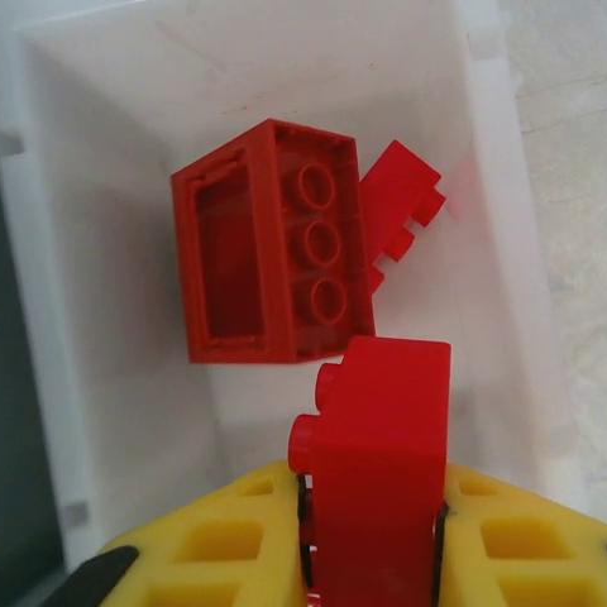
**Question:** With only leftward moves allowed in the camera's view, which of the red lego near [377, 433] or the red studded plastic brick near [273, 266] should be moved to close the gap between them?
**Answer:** the red lego

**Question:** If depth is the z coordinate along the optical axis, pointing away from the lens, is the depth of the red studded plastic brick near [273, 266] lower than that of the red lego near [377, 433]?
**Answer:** no

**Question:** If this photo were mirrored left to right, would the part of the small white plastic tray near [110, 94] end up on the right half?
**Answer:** yes

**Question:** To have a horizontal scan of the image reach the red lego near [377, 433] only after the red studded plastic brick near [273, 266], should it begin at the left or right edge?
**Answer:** left

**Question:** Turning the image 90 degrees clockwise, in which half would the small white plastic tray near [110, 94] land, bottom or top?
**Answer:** top

